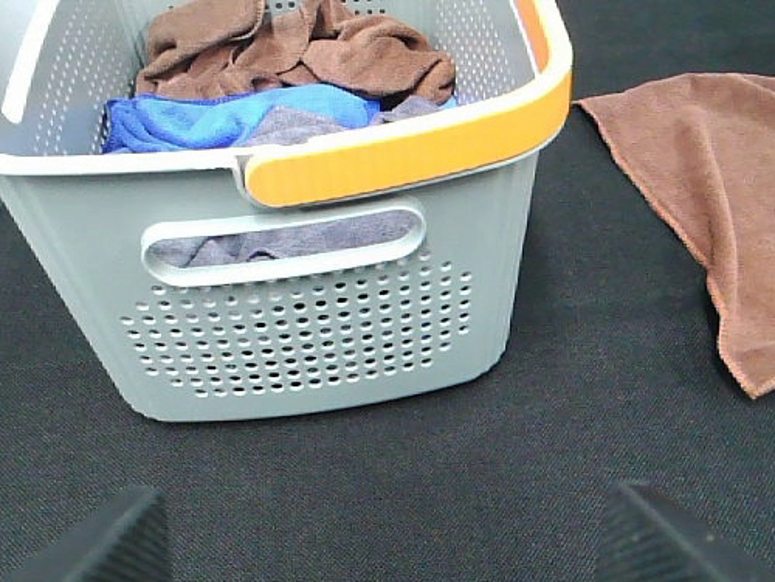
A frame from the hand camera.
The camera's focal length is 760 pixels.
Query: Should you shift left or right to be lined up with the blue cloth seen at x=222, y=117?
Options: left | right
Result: left
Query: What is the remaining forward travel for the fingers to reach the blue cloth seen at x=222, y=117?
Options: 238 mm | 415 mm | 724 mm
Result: 415 mm
